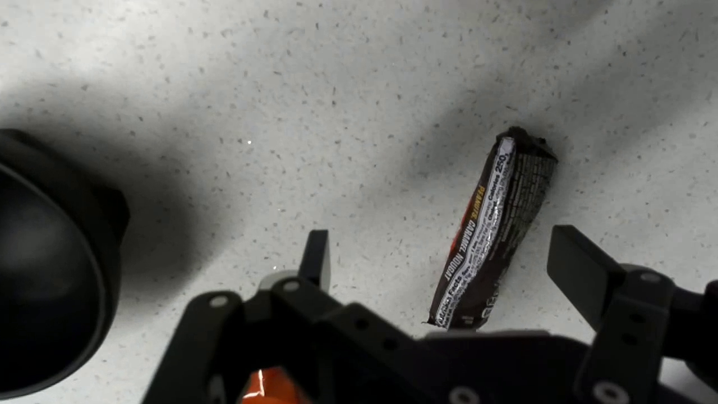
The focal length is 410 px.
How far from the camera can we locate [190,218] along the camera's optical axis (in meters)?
0.222

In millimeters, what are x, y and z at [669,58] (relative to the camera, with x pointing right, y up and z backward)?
(161, 73, -216)

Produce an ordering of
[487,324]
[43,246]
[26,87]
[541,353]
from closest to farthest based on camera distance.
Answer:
1. [541,353]
2. [26,87]
3. [43,246]
4. [487,324]

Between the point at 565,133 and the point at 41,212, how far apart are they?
0.905 feet

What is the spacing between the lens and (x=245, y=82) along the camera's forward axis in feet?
0.650

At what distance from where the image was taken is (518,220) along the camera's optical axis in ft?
0.697

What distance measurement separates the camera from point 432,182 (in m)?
0.228

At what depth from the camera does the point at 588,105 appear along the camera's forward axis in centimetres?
22.1

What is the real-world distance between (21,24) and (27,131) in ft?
0.158

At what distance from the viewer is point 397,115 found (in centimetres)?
21.2

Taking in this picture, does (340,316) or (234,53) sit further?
(234,53)

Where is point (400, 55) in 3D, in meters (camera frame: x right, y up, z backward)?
(0.018, 0.070, -0.201)

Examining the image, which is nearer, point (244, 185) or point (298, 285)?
point (298, 285)

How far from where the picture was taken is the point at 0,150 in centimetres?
14.4

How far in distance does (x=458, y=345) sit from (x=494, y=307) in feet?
0.632

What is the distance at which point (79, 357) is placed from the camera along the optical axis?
174mm

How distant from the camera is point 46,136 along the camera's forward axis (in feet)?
0.649

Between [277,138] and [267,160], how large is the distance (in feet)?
0.043

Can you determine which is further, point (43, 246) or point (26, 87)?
point (43, 246)

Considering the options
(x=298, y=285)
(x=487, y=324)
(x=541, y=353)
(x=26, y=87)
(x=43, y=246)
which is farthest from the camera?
(x=487, y=324)

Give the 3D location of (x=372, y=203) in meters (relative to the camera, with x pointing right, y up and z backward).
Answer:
(0.006, -0.004, -0.230)

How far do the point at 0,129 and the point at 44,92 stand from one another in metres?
0.029

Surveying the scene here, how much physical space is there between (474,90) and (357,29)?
67 mm
